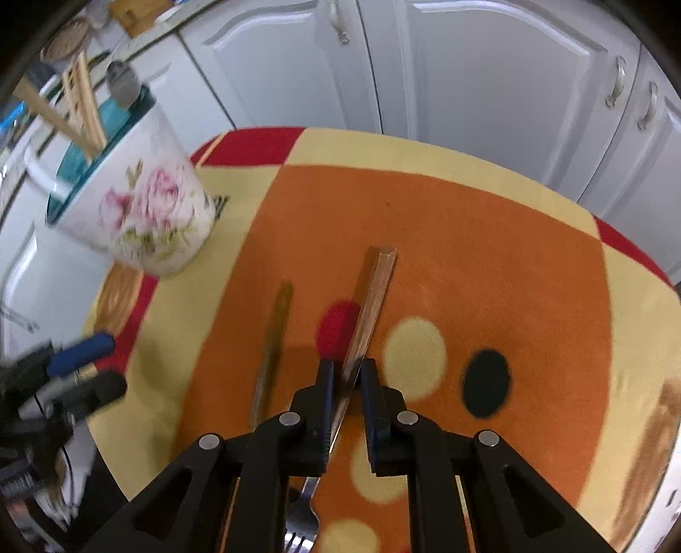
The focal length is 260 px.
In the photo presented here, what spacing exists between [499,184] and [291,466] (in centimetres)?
20.1

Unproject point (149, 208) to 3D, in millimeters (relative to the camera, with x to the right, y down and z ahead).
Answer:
(-122, -59, 125)

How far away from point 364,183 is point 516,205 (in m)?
0.108

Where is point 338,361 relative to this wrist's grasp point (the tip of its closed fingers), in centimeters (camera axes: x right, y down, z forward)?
(-0.3, -0.6, 0.3)

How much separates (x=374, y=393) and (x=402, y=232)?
0.322 ft

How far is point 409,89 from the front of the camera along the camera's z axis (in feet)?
1.125

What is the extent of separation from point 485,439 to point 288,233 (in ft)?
0.520

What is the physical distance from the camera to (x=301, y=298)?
14.9 centimetres

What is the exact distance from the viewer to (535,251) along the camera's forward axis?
0.128 meters

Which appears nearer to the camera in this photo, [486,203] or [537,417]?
[537,417]

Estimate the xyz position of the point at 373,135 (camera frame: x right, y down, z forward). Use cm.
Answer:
(2.7, -14.1, 19.0)

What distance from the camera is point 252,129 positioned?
24.5 cm

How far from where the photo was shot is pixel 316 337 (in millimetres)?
139

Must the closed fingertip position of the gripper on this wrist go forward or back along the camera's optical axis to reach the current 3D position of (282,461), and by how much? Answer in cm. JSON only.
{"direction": "back", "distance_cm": 6.5}

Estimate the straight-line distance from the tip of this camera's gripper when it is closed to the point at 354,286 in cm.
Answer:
4.8

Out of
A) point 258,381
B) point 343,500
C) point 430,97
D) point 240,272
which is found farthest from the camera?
point 430,97

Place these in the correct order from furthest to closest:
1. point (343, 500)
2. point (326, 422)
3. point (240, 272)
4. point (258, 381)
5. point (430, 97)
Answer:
point (430, 97) → point (240, 272) → point (258, 381) → point (343, 500) → point (326, 422)

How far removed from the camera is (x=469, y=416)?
10.8cm

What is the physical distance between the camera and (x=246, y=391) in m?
0.136

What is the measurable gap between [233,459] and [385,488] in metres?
0.080

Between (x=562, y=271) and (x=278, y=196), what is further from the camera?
(x=278, y=196)

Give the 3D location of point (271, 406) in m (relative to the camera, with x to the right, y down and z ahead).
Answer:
(-0.038, 0.056, 0.130)

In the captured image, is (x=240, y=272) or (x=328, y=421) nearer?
(x=328, y=421)

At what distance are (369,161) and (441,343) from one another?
0.143 metres

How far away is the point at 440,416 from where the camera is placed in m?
0.112

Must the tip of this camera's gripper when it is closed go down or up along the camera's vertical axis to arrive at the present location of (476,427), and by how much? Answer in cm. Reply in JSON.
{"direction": "down", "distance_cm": 2.4}

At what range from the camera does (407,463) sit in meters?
0.067
